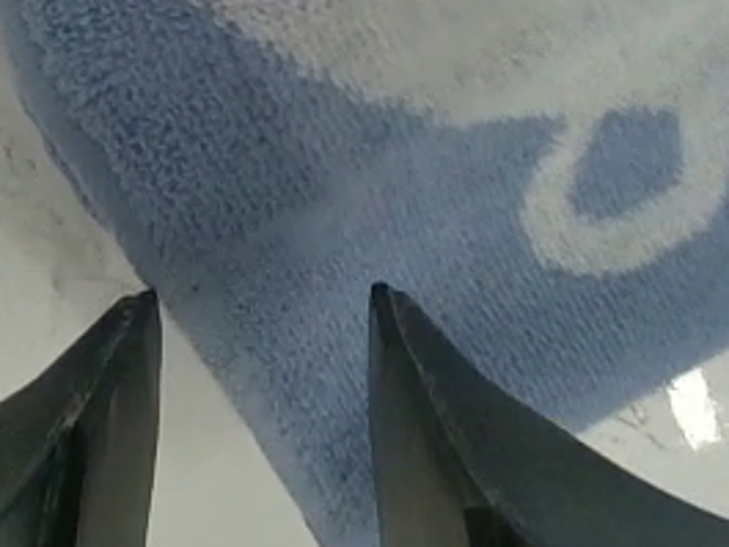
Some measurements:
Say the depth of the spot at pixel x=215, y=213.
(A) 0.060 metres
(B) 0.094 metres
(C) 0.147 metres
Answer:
(C)
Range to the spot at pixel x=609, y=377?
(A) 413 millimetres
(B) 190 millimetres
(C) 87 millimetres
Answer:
(B)
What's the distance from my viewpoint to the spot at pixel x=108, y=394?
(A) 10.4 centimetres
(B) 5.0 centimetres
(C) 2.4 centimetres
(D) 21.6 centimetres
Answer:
(A)
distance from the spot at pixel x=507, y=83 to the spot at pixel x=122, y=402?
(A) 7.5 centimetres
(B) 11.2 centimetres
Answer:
(A)
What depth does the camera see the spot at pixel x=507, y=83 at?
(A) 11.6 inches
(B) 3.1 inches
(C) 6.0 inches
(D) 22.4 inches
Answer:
(C)
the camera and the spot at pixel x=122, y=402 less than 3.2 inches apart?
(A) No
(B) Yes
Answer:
(A)
